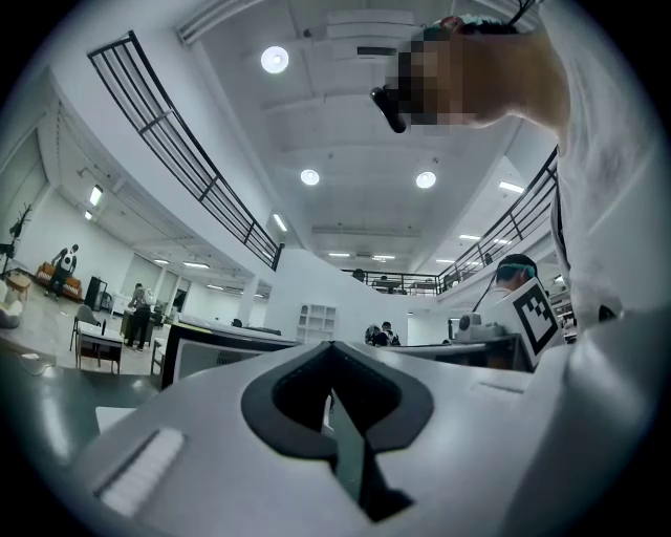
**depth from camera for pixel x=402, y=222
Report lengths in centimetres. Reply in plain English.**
The z-distance from the camera to pixel x=402, y=222 is 662.5 cm.

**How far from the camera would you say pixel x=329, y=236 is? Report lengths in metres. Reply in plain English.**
Looking through the camera, pixel x=329, y=236 is about 8.149 m away.

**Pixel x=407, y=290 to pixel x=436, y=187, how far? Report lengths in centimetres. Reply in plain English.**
Pixel x=407, y=290 and pixel x=436, y=187 are 444.5 cm apart.

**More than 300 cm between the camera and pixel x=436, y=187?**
yep

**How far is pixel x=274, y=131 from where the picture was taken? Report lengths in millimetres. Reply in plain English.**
Relative to the camera, pixel x=274, y=131 sits at a depth of 3766 mm.

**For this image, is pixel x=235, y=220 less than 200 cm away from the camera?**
nope

